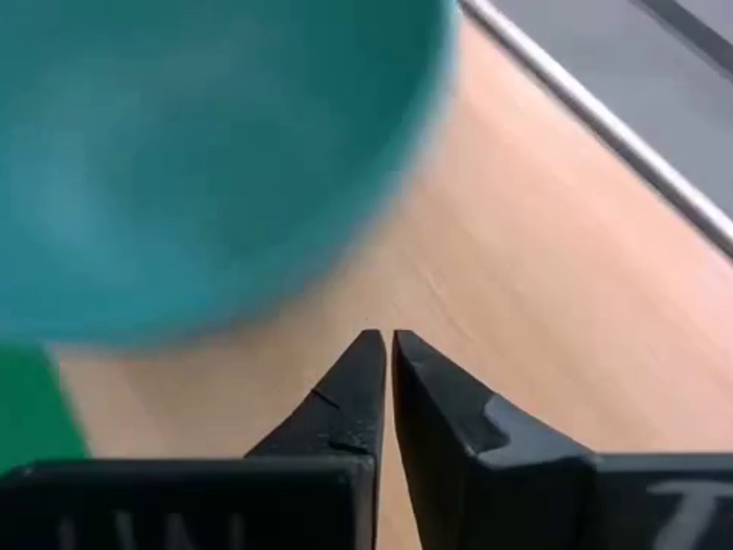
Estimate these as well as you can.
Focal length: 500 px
Which is the more distant of the spot at pixel (623, 26) and the spot at pixel (461, 263)? Answer: The spot at pixel (623, 26) is more distant.
camera to the spot at pixel (71, 155) distance pls
In centimetres, please. A rough figure will do. Answer: Roughly 16 cm from the viewpoint.
The spot at pixel (361, 278) vs the spot at pixel (437, 524): how much deeper into the scene is the first? In centimetres, please. A rough figure will do. Answer: 8 cm more distance.
how far away is the spot at pixel (626, 349) from the camera in this shot
In centimetres, please. A rough figure will do. Answer: It's about 14 cm away.
How far off is the spot at pixel (721, 77) from whoever took this picture? In centimetres, please. A rough figure will do. Answer: It's 117 cm away.
